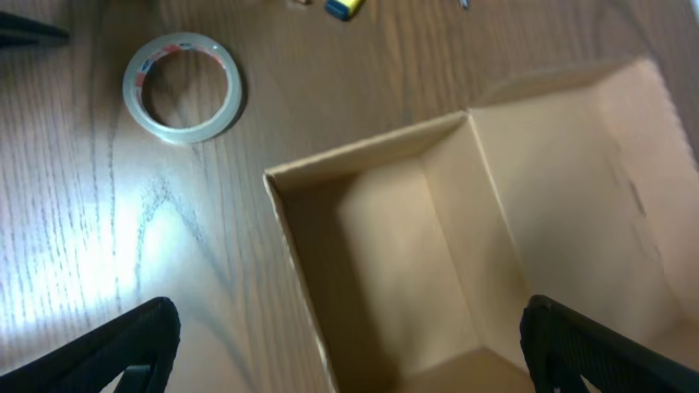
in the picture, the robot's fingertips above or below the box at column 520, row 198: below
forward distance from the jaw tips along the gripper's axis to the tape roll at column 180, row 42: 27 cm
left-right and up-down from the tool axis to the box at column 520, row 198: 11 cm to the right, then 3 cm down
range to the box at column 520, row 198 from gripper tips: 18 cm
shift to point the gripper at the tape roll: 15 cm to the left, then 7 cm up
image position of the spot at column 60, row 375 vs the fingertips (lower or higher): lower
